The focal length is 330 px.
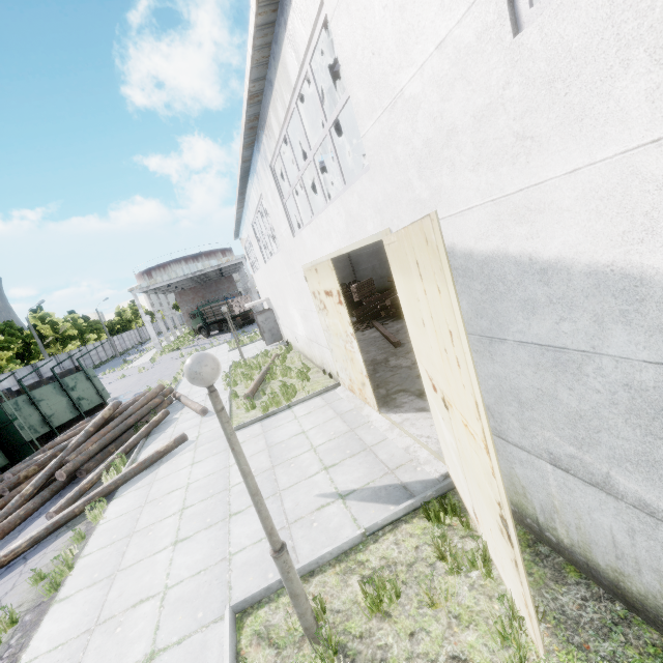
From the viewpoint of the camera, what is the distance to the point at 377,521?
191 inches

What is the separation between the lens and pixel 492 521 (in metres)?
3.15

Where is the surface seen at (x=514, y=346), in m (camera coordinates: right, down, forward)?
(1.79, 0.15, 3.25)

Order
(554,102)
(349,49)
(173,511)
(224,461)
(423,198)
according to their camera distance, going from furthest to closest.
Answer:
1. (224,461)
2. (173,511)
3. (349,49)
4. (423,198)
5. (554,102)

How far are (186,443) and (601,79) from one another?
11528 mm

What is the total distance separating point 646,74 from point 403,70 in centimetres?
223

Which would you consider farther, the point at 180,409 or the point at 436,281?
the point at 180,409

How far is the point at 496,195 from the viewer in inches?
111

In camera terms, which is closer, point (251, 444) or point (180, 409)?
point (251, 444)

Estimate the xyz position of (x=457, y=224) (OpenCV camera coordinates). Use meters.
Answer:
(1.28, -1.09, 3.37)

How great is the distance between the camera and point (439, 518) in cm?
459

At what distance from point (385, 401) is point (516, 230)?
641 centimetres

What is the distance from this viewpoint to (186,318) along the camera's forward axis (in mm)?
59438

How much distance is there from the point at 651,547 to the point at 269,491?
18.6ft

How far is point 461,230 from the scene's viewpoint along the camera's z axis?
11.0 ft

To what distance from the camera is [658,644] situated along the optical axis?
281cm

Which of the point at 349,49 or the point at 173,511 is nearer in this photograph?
the point at 349,49

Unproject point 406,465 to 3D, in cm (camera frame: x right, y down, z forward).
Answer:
(137, 245, 606)

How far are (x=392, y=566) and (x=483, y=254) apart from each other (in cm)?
396

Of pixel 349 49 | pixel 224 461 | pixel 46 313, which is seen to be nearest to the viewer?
pixel 349 49

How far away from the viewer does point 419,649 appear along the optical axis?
10.9ft

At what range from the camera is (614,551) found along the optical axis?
301 cm

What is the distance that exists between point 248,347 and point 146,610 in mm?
20066
